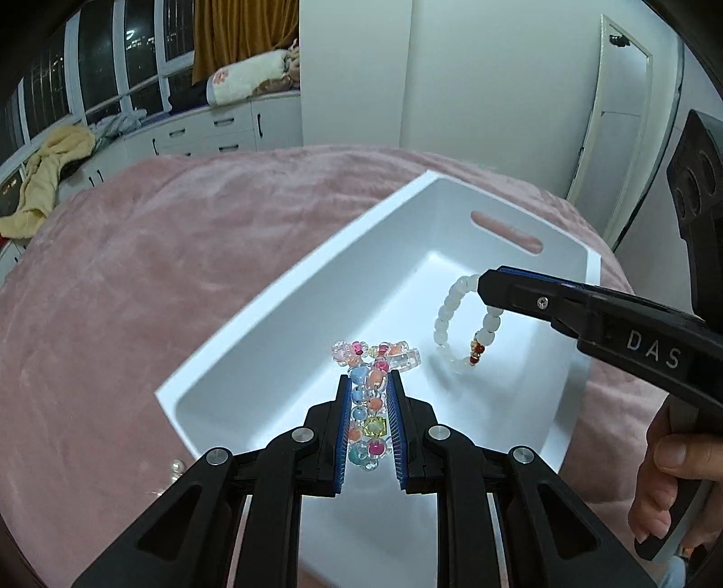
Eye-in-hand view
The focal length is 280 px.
Which of the spot at pixel (379, 87) and the spot at pixel (587, 242) is the camera farther from? Answer: The spot at pixel (379, 87).
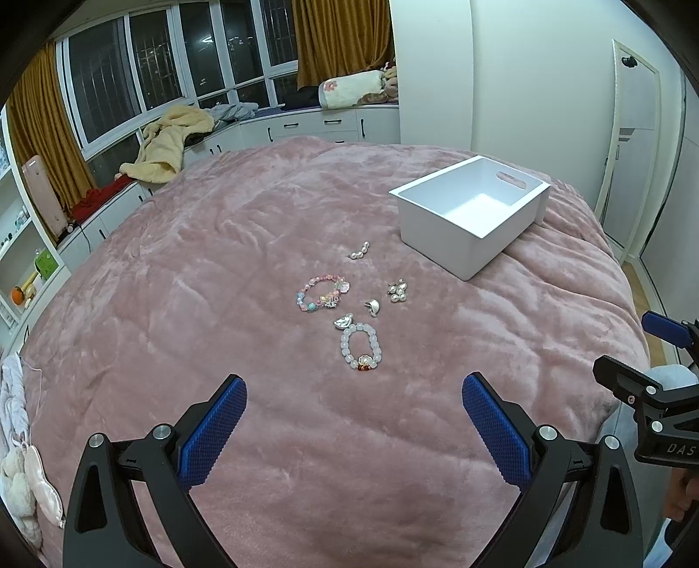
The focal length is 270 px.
Which of the spot at pixel (268, 402) and the spot at pixel (565, 231) is the camera farther from? Answer: The spot at pixel (565, 231).
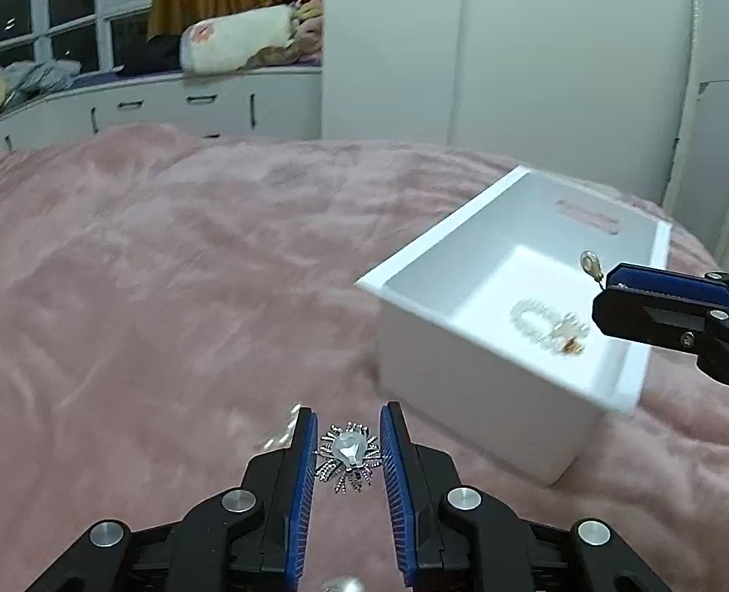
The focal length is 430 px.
Which of the spot at pixel (125, 402) and the spot at pixel (429, 115) is the camera farther from? Answer: The spot at pixel (429, 115).
